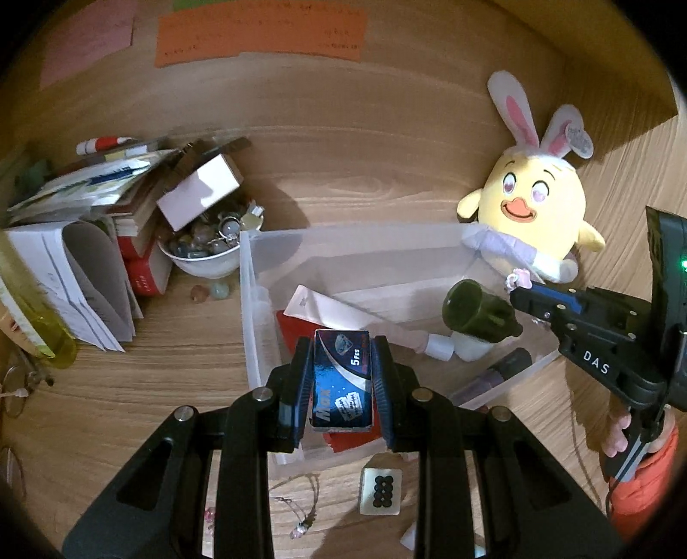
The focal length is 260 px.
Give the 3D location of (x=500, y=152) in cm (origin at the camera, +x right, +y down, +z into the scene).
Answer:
(23.7, -18.8, 31.2)

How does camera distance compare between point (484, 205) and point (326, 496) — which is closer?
point (326, 496)

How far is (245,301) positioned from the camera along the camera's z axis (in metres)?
0.14

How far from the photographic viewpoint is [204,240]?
0.20 metres

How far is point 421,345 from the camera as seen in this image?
0.20m

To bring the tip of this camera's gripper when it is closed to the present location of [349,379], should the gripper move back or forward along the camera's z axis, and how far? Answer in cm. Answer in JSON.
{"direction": "back", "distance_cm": 2.6}

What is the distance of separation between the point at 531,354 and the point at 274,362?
228 millimetres

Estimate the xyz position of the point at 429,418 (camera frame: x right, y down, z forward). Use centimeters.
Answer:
(2.4, 4.0, 6.4)

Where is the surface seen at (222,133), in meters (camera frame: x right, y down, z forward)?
(-0.124, -0.148, 0.222)

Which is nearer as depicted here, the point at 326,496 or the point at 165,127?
the point at 326,496

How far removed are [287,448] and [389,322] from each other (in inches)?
6.41

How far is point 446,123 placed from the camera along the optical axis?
270 mm

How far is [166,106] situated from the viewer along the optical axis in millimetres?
178

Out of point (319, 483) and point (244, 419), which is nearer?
point (244, 419)

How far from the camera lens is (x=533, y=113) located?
0.24 metres

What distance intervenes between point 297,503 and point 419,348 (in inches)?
5.93

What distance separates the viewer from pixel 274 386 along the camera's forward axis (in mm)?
85

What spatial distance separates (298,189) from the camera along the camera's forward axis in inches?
11.53

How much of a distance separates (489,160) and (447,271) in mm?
193

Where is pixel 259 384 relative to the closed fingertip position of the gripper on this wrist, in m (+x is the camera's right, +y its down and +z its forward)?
(-0.038, 0.013, -0.022)

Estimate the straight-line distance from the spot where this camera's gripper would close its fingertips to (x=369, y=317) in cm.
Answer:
9.1

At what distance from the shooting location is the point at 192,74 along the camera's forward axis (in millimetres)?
165

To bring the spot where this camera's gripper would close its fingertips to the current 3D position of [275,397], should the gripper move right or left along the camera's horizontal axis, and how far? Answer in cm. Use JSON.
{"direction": "left", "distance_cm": 2.1}

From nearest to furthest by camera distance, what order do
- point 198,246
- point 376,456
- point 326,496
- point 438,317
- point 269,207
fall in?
point 326,496 → point 376,456 → point 198,246 → point 438,317 → point 269,207

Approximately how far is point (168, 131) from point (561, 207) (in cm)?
43.9

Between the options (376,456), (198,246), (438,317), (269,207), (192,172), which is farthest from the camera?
(269,207)

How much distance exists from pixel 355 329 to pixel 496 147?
1.080ft
